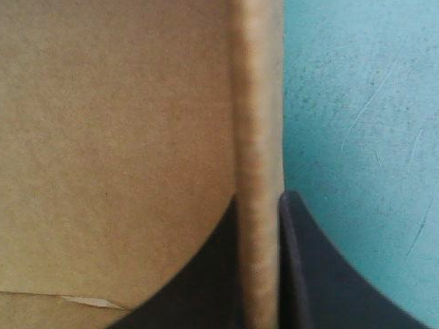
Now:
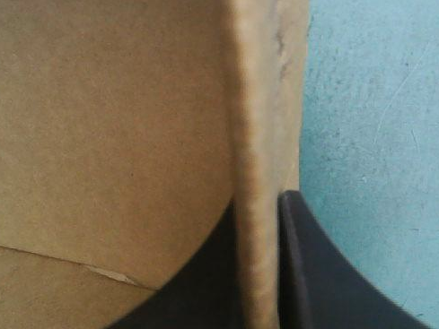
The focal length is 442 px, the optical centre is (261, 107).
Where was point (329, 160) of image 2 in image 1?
[293, 178]
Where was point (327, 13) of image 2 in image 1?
[295, 33]
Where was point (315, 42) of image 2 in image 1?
[283, 61]
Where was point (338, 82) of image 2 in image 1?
[304, 100]
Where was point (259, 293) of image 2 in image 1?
moved
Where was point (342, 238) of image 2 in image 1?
hidden
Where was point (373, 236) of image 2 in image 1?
hidden
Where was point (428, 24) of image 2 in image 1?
[395, 43]
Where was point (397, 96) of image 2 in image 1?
[361, 115]
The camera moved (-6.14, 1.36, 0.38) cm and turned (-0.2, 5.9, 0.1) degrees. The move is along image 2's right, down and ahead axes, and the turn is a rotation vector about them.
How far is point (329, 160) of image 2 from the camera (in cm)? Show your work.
Match in image 1: (293, 178)
Lens distortion: small
With the camera's turn undone = (293, 178) rotated by (0.2, -5.9, -0.1) degrees = (248, 176)
Parallax in x = 248 - 329 = -81 px
Pixels from centre = 248 - 261 = -13 px
Depth = (focal length * move right - pixels from centre * move ahead) / parallax = (442 * (-6.14) - (-13) * 0.38) / (-81) = (-2713.88 - (-4.94)) / (-81) = -2708.94 / (-81) = 33.4 cm
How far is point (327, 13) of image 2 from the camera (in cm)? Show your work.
Match in image 1: (295, 33)
Lens distortion: small
With the camera's turn undone = (295, 33) rotated by (0.2, -5.9, -0.1) degrees = (249, 32)
Parallax in x = 249 - 327 = -78 px
Pixels from centre = 249 - 261 = -12 px
Depth = (focal length * move right - pixels from centre * move ahead) / parallax = (442 * (-6.14) - (-12) * 0.38) / (-78) = (-2713.88 - (-4.56)) / (-78) = -2709.32 / (-78) = 34.7 cm
